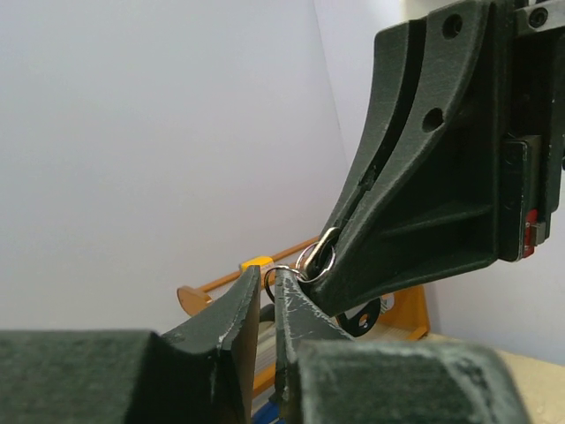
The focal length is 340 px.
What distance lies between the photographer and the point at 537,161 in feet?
0.434

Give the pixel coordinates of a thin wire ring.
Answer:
[272,269]

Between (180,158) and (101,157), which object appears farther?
(180,158)

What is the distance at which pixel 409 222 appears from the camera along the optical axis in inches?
5.44

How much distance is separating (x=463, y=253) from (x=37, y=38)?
0.641 meters

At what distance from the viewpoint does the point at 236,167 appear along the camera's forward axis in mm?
715

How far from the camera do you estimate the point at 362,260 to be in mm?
134

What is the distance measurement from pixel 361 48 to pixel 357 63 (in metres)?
0.033

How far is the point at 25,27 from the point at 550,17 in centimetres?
64.5

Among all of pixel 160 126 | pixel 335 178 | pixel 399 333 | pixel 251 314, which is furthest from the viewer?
pixel 335 178

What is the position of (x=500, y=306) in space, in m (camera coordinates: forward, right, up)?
(0.693, 0.435, -0.186)

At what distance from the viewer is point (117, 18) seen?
57.3cm

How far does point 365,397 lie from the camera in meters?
0.031

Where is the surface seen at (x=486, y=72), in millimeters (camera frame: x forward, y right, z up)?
(124, 73, 52)

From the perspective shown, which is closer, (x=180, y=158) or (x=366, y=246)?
(x=366, y=246)

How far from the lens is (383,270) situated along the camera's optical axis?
0.461 feet

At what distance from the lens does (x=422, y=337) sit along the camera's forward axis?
77.8 centimetres

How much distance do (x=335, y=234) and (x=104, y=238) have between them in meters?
0.536
